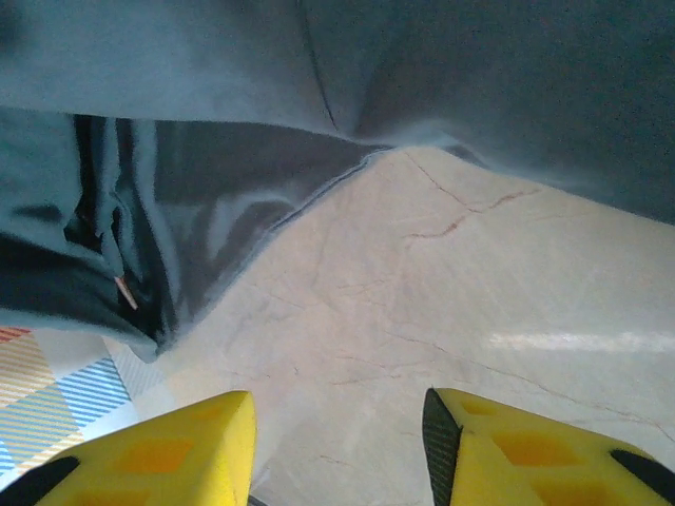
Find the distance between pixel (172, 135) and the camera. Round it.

10 in.

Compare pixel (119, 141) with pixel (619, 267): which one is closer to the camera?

Pixel (619, 267).

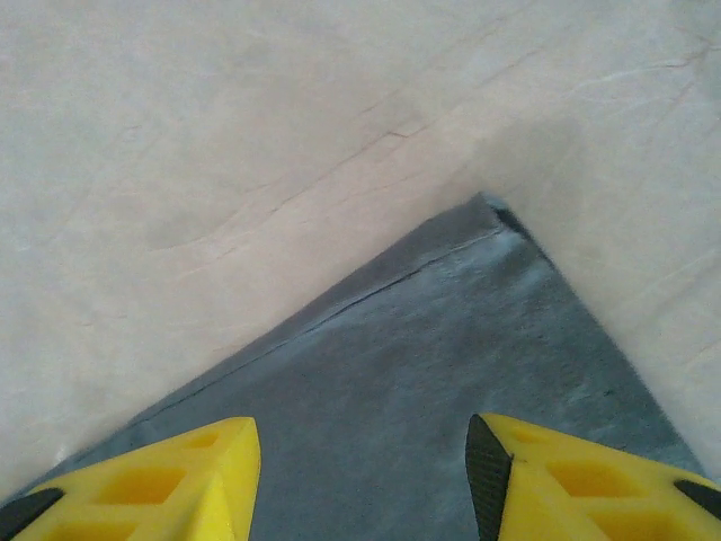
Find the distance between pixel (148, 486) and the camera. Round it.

3 in.

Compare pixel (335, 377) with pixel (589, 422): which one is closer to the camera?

Pixel (589, 422).

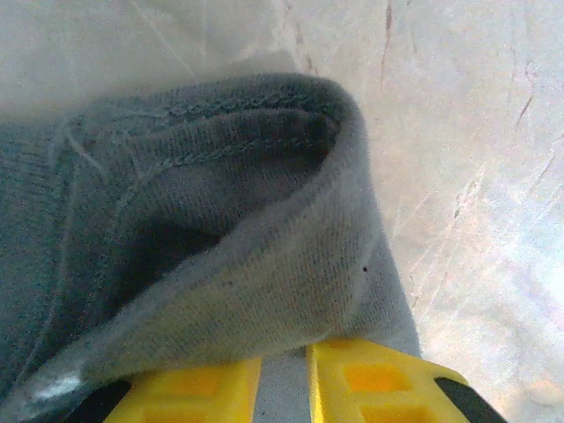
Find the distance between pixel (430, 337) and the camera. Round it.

5 in.

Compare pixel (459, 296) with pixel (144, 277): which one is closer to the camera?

Pixel (144, 277).

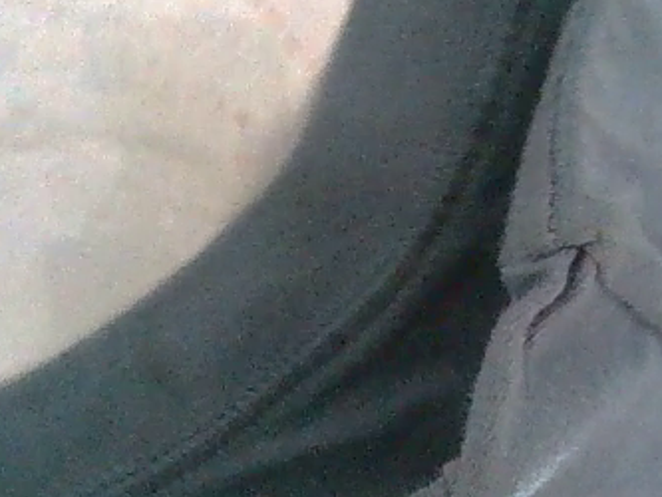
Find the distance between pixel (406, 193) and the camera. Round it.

5 in.

